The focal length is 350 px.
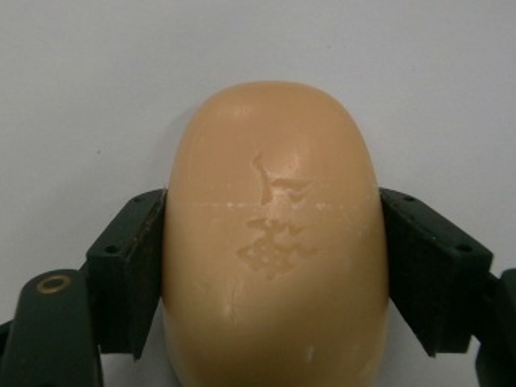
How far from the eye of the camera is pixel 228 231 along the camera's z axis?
0.074m

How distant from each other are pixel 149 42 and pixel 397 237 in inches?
4.39

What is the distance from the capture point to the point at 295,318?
0.069 metres

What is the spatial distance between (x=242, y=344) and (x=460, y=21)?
14.8 centimetres

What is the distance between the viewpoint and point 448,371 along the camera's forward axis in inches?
3.75

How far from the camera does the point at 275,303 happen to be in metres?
0.069

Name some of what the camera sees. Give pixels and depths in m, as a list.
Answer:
- peach soap bar (275, 234): 0.074 m

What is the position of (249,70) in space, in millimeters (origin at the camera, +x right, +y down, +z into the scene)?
(-3, -46, 129)

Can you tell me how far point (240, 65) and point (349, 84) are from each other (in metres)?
0.040

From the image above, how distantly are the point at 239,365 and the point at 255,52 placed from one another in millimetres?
108

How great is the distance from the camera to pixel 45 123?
11.6cm

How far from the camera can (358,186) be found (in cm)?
8.3

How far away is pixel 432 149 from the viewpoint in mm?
122

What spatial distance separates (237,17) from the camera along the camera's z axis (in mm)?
138

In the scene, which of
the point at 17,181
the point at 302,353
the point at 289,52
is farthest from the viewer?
the point at 289,52

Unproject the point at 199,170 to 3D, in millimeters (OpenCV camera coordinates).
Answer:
(-14, -5, 81)

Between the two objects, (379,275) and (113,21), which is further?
(113,21)

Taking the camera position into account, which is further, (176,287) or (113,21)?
(113,21)
